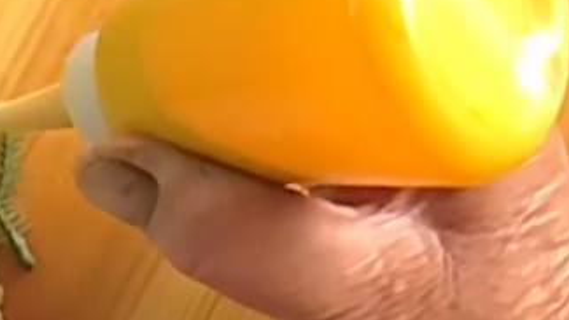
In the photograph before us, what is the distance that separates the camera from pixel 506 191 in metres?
0.21

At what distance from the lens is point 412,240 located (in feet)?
0.70

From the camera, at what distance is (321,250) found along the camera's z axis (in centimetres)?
20.4

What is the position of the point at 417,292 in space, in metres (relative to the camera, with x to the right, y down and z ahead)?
(0.026, 0.026, 0.210)

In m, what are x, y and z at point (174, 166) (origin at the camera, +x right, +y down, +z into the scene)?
(-0.020, 0.001, 0.200)

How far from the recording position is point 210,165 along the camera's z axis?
7.87 inches

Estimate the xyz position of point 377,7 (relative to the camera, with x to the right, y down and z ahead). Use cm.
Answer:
(1.3, -2.2, 15.8)

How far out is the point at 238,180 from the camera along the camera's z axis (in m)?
0.20

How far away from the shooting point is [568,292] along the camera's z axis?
8.71 inches

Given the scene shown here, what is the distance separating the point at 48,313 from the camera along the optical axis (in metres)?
0.30

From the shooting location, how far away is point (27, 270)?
0.31 m

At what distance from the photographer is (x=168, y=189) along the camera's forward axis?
0.658ft
